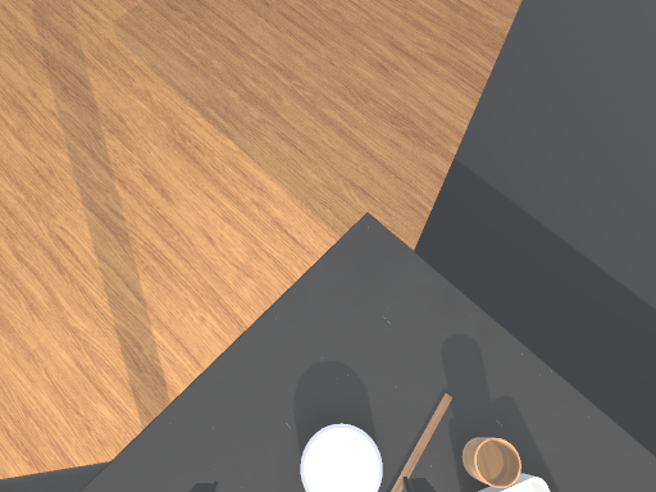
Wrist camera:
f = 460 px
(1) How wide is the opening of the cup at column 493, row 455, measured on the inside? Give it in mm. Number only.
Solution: 42
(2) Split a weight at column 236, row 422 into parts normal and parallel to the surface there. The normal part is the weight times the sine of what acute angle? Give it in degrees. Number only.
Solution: 90
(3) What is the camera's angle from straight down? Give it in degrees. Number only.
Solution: 21
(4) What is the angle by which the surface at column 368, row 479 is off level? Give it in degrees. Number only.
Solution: 0
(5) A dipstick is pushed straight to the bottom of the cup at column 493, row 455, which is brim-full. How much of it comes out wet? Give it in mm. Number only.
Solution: 46
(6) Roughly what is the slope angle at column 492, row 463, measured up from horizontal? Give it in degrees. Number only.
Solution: 0
